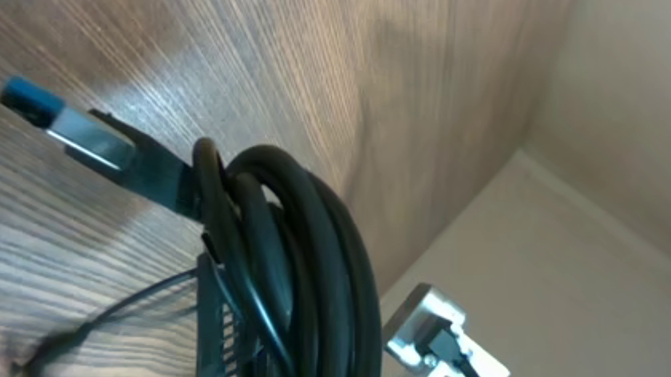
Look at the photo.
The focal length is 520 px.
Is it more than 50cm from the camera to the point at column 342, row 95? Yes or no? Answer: No
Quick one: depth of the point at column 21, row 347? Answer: Approx. 29cm
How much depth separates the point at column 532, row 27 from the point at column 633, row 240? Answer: Approx. 34cm
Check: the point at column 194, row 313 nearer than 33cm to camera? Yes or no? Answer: No
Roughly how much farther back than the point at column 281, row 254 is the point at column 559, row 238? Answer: Approx. 86cm
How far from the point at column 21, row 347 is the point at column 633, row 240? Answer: Approx. 96cm
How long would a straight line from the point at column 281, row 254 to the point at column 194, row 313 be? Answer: Approx. 37cm
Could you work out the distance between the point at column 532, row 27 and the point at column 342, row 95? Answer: Approx. 33cm
